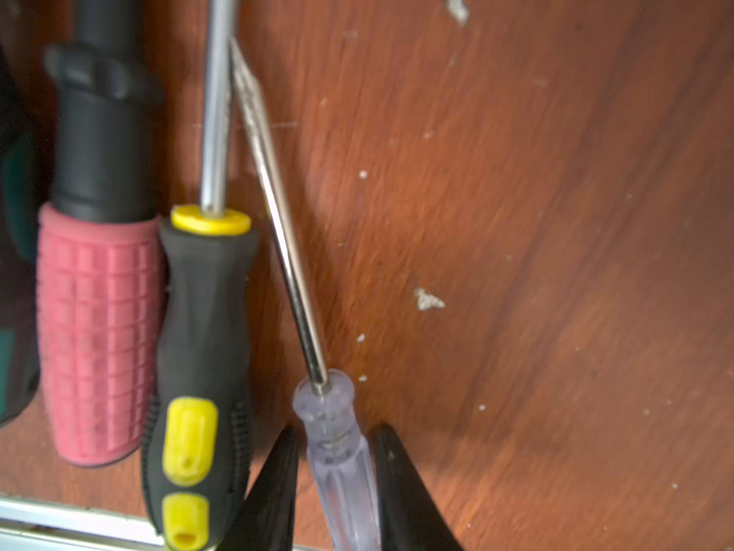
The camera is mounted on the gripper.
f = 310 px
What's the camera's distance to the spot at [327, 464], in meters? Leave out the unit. 0.088
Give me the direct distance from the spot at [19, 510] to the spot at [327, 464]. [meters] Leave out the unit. 0.115
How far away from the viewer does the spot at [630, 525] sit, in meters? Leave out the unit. 0.119
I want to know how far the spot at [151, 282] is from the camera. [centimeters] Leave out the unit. 5.7
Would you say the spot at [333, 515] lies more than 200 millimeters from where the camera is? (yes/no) No
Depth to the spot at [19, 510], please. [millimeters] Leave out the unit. 99
